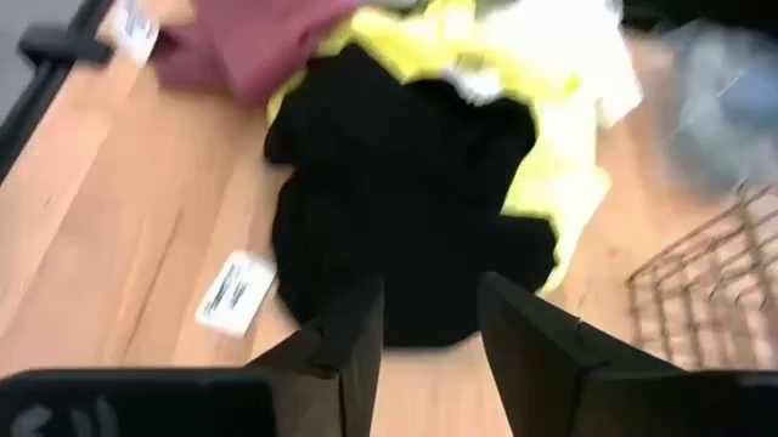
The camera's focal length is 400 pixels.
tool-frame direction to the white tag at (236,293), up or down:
down
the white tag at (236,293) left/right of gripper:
left
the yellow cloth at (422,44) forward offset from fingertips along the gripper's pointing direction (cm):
20.9
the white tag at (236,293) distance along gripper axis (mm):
136
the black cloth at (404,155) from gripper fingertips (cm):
12.8
